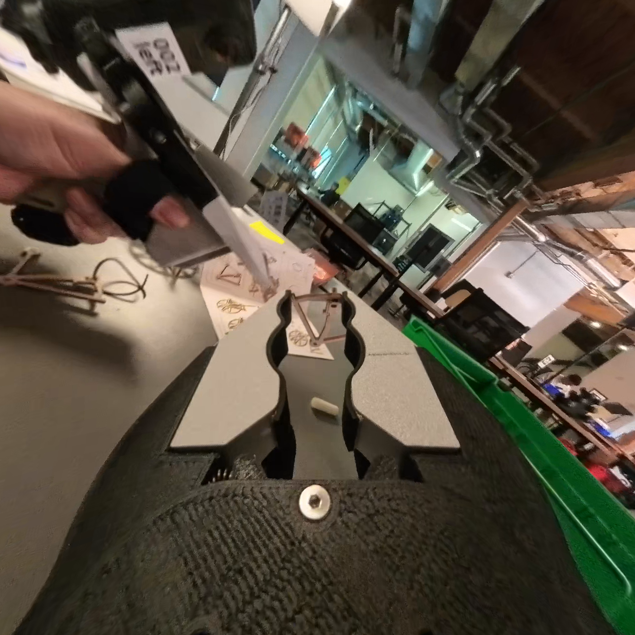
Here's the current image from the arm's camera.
### Estimate the distance from the camera to the point at [186, 77]. No need to be exact. Don't use digits.
One hundred thirty inches

### The point at [336, 240] — depth? No need to be exact. Don't use digits.
One hundred twenty-six inches

### What depth does the camera see the point at [44, 393] at? No need to be exact. Don't use digits.
Five inches

